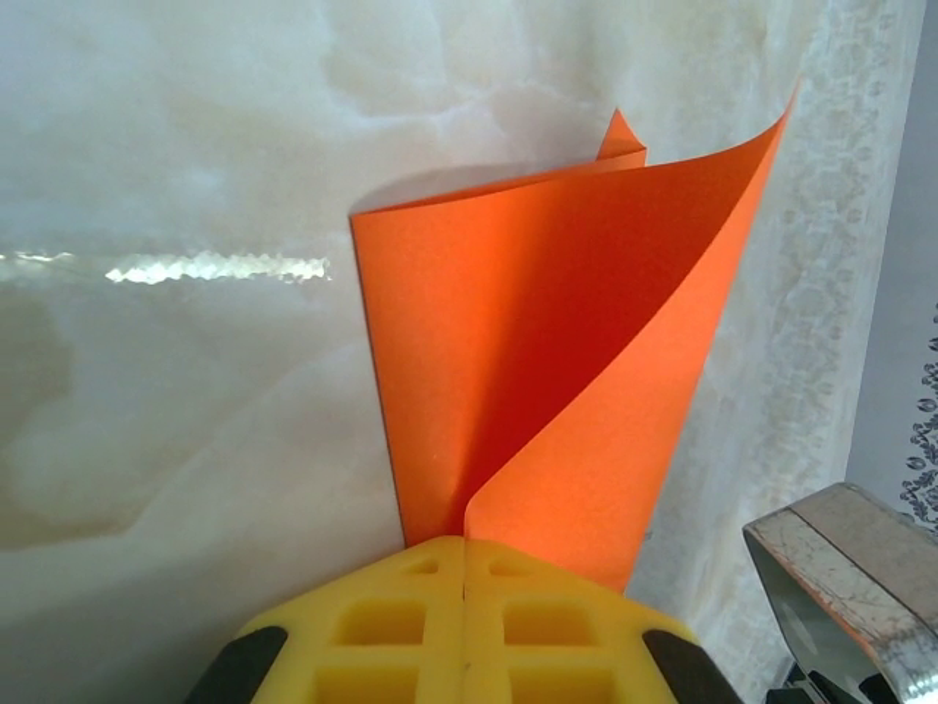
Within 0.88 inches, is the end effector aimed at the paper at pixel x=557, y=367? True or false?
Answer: false
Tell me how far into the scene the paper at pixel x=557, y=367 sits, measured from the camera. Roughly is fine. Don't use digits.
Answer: four inches
